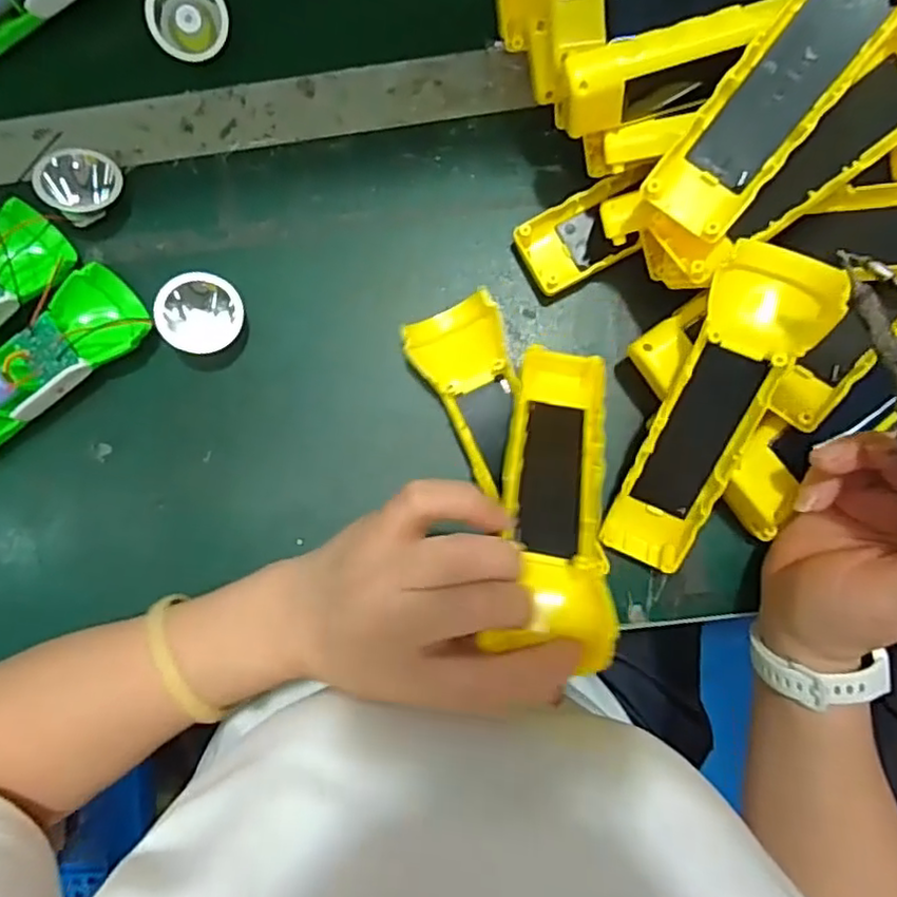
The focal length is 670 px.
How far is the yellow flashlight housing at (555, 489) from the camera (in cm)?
30.6
